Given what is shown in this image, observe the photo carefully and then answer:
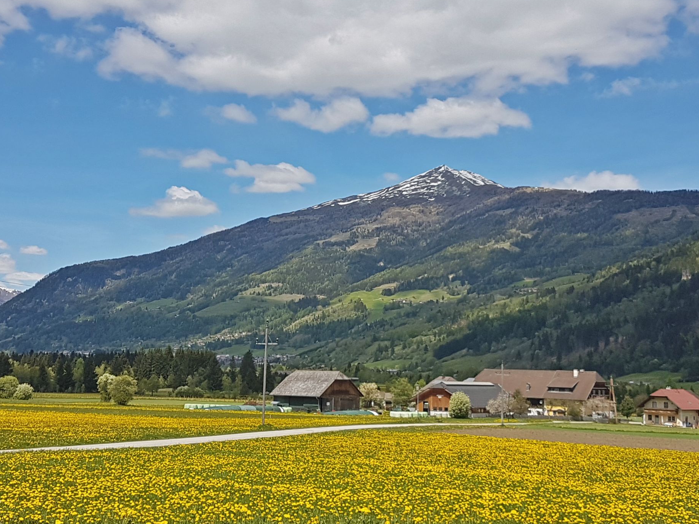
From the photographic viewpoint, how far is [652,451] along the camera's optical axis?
5449 cm

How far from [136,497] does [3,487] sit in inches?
224

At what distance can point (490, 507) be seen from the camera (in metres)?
25.0

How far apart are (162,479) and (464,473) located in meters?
15.6

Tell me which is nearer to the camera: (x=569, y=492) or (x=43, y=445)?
(x=569, y=492)

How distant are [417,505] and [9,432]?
42.5 m

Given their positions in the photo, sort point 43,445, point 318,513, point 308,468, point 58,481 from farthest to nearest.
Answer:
point 43,445, point 308,468, point 58,481, point 318,513

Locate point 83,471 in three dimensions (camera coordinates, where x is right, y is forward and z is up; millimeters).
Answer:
(-12608, 31158, -9926)

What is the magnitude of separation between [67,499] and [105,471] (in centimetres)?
786

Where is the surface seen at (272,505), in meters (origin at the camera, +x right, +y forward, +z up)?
(-2.83, 23.91, -8.91)

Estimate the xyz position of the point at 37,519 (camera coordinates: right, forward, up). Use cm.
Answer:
(-992, 2098, -821)

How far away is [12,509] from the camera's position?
2216 cm

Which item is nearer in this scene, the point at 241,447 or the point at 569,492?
the point at 569,492

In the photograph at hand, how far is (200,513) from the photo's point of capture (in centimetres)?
2234

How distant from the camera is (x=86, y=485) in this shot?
27085 millimetres

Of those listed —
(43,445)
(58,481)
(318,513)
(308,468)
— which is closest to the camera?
(318,513)

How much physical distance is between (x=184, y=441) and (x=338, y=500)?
2906 centimetres

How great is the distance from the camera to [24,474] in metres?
29.8

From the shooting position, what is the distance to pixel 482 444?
2198 inches

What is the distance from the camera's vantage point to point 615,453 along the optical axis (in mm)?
51151

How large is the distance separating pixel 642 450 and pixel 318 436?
28.6 meters

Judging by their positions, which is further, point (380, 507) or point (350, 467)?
point (350, 467)

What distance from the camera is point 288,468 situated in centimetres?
3421
